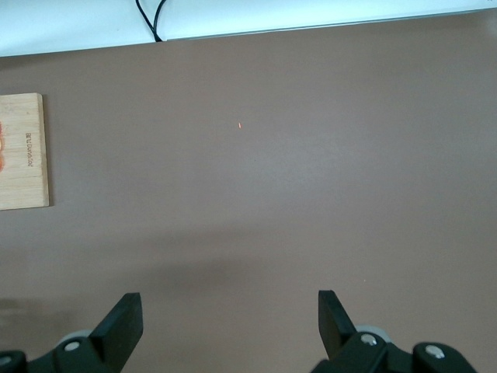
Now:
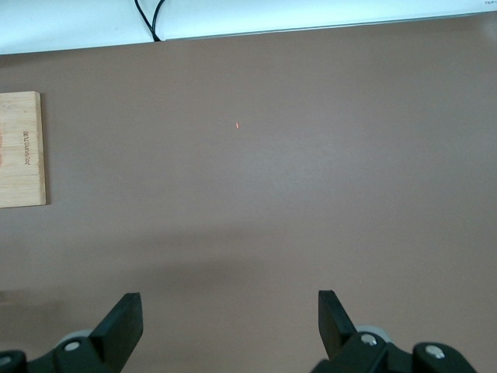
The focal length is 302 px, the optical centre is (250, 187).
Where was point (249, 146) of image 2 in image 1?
[251, 146]
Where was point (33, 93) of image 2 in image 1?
[35, 95]
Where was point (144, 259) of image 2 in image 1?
[147, 260]
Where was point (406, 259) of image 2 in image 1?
[410, 258]
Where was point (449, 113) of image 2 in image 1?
[451, 110]
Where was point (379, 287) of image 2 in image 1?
[383, 285]
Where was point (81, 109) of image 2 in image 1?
[83, 110]
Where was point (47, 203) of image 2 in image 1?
[50, 204]
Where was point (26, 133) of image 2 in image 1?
[28, 134]
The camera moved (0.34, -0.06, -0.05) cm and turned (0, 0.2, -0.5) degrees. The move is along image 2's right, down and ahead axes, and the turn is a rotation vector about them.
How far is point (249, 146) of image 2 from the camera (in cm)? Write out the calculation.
In image 1: (251, 146)
Lens distortion: small
With the camera's turn undone = (251, 146) rotated by (0, -0.2, 0.5) degrees = (250, 146)
Shift in x = 250 - 249 = 1 px, too small to triangulate
Estimated depth ≈ 63.1 cm
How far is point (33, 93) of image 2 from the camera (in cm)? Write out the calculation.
In image 1: (35, 95)
Lens distortion: small
With the camera's turn undone = (35, 95) rotated by (0, -0.2, 0.5) degrees = (34, 93)
Shift in x = 34 - 33 = 1 px, too small to triangulate
Estimated depth ≈ 62.6 cm
